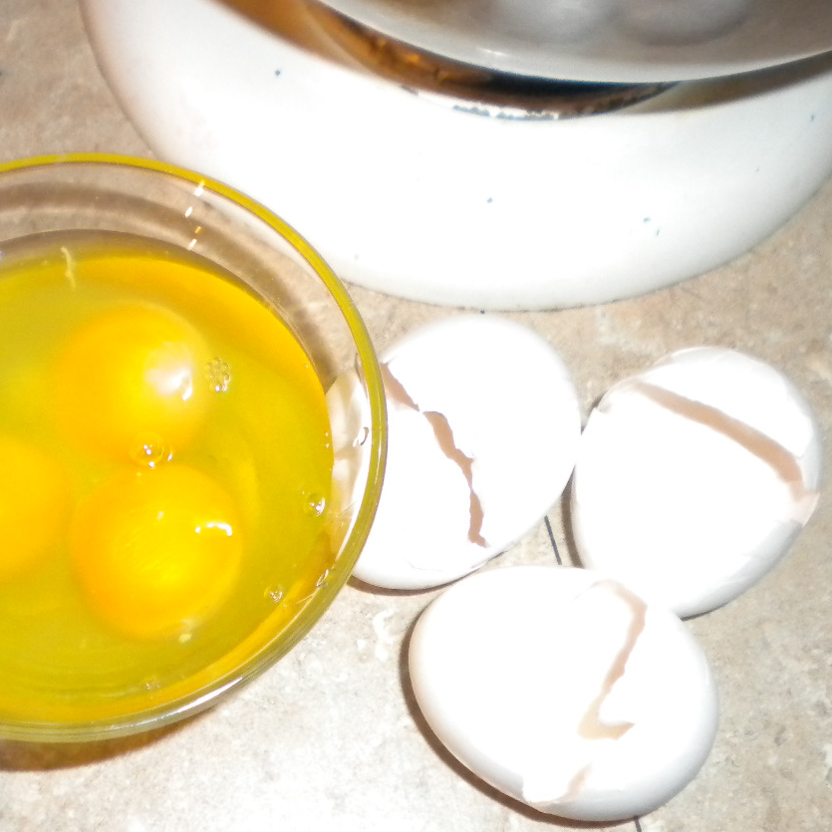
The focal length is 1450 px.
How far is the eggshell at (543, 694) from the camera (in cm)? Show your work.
Endpoints: (413, 696), (717, 696)
Real size ~ 5.6 cm
Size in pixels = 717 - 413 = 304 px
Distance from the camera = focal length * real size / size in pixels = 1450 * 5.6 / 304 = 26.7 cm
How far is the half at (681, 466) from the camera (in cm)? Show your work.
Endpoints: (695, 347), (695, 616)
Real size ~ 5.2 cm
Size in pixels = 616 - 347 = 269 px
Distance from the camera = focal length * real size / size in pixels = 1450 * 5.2 / 269 = 28.0 cm
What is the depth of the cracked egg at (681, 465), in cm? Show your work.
Endpoints: (694, 347), (694, 615)
Real size ~ 5.2 cm
Size in pixels = 615 - 347 = 268 px
Distance from the camera = focal length * real size / size in pixels = 1450 * 5.2 / 268 = 28.1 cm
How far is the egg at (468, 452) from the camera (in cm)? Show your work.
Endpoints: (454, 316), (452, 581)
Real size ~ 5.1 cm
Size in pixels = sqrt((454 - 452)**2 + (581 - 316)**2) = 265 px
Distance from the camera = focal length * real size / size in pixels = 1450 * 5.1 / 265 = 27.9 cm
